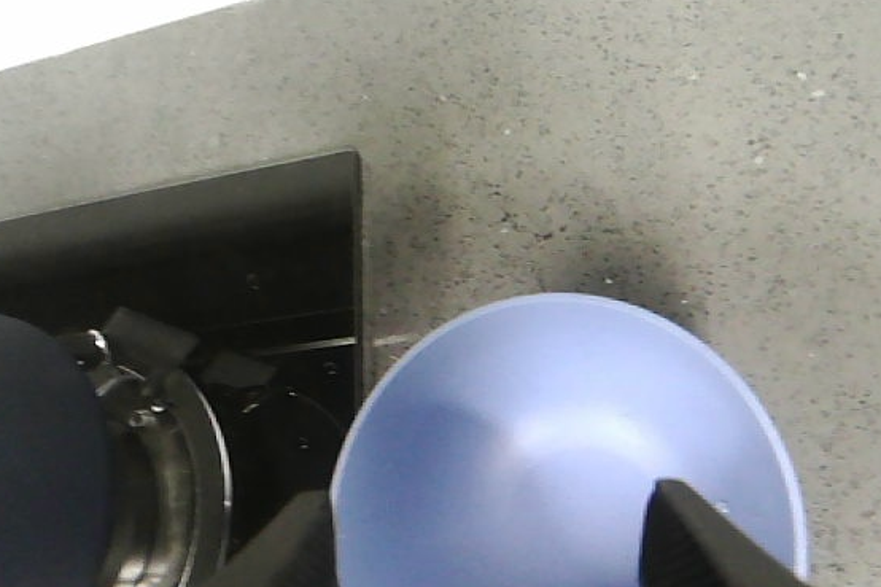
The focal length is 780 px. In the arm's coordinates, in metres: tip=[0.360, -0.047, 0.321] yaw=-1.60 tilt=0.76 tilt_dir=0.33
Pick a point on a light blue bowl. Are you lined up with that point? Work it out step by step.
Light blue bowl: pixel (568, 505)
Going straight down, the gripper lands at: (663, 573)
Gap right in the picture ≈ -0.033 m
Gap up in the picture ≈ 0.027 m
Picture right, in the arm's axes = (cos(yaw), sin(yaw)) = (cos(-1.60), sin(-1.60)) = (-0.029, -1.000)
Picture up, in the arm's axes = (-sin(yaw), cos(yaw)) = (1.000, -0.029)
Move = gap right * picture right + gap up * picture up = -0.033 * (-0.029, -1.000) + 0.027 * (1.000, -0.029) = (0.028, 0.032) m
Goal = tip + move = (0.360, -0.047) + (0.028, 0.032) = (0.388, -0.015) m
Length of the move = sqrt(0.028^2 + 0.032^2) = 0.043 m
Lined up (within 0.02 m)? 0.043 >= 0.02, so no
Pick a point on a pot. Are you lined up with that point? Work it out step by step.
Pot: pixel (27, 505)
Going straight down, the gripper lands at: (663, 573)
Gap right in the picture ≈ -0.190 m
Gap up in the picture ≈ 0.027 m
Picture right, in the arm's axes = (cos(yaw), sin(yaw)) = (cos(-1.60), sin(-1.60)) = (-0.029, -1.000)
Picture up, in the arm's axes = (-sin(yaw), cos(yaw)) = (1.000, -0.029)
Move = gap right * picture right + gap up * picture up = -0.190 * (-0.029, -1.000) + 0.027 * (1.000, -0.029) = (0.033, 0.189) m
Goal = tip + move = (0.360, -0.047) + (0.033, 0.189) = (0.393, 0.142) m
Length of the move = sqrt(0.033^2 + 0.189^2) = 0.192 m
Lined up (within 0.02 m)? 0.192 >= 0.02, so no
